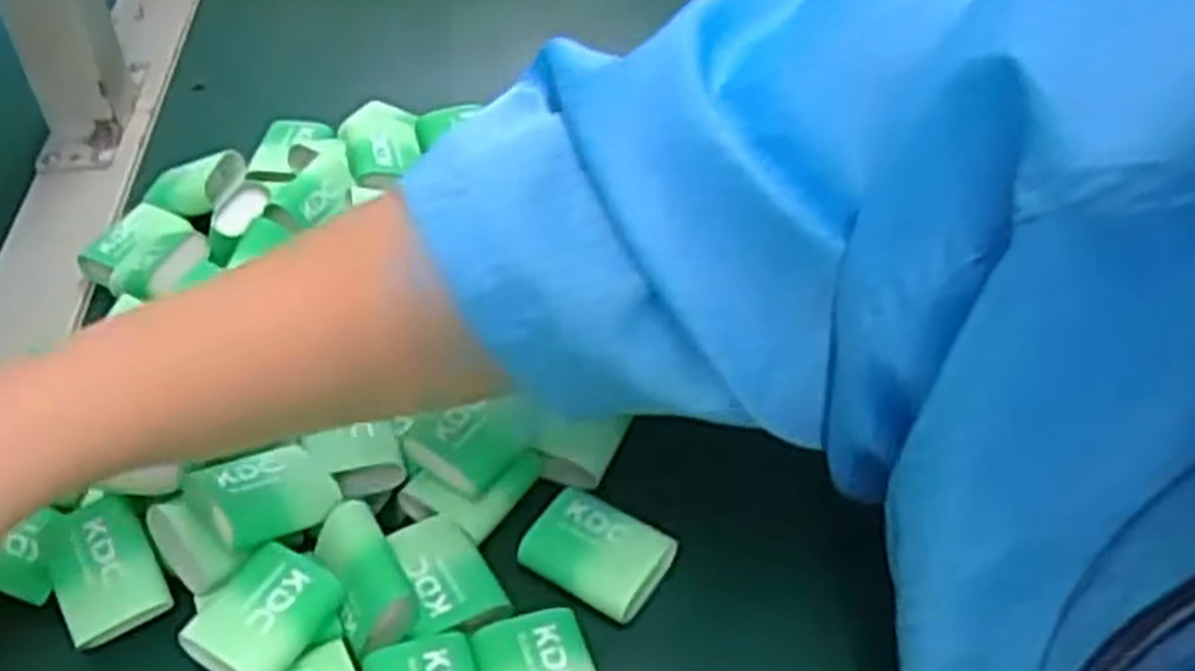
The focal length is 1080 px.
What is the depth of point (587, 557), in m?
0.355
